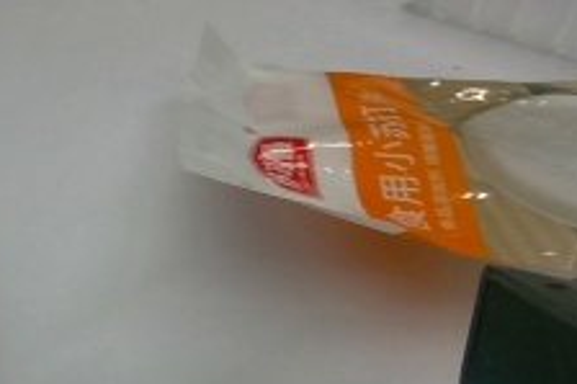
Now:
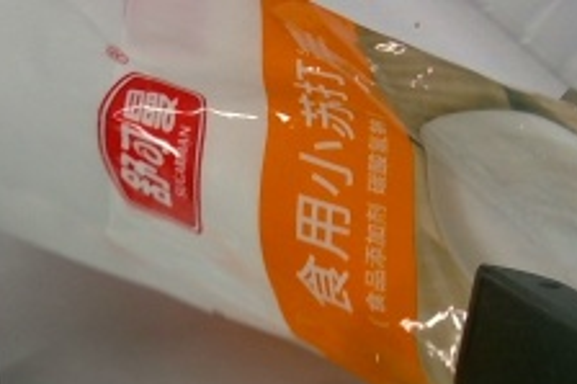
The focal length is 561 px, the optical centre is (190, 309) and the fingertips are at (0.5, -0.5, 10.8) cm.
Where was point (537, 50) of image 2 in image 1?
[572, 56]
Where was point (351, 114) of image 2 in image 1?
[404, 125]
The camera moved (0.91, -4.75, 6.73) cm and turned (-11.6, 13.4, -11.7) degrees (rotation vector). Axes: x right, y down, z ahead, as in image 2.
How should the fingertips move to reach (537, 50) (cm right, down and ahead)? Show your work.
In image 1: (572, 56)
Lens distortion: small
Without the rotation = (572, 56) rotated by (11.6, -13.4, 11.7) degrees = (481, 22)
Shift in x = 481 - 537 = -56 px
Pixels from centre = 481 - 190 = 291 px
Depth = (focal length * move right - pixels from centre * move ahead) / shift = (561 * 0.91 - 291 * 6.73) / (-56) = (510.51 - 1958.43) / (-56) = -1447.92 / (-56) = 25.9 cm
Right of the camera ≈ 16.2 cm
Down from the camera ≈ -12.1 cm
Offset = (right, down, depth) - fingertips = (16.2, -12.1, 25.9) - (0.5, -0.5, 10.8) = (15.7, -11.6, 15.1) cm
Would closing now pinch that exact spot? no
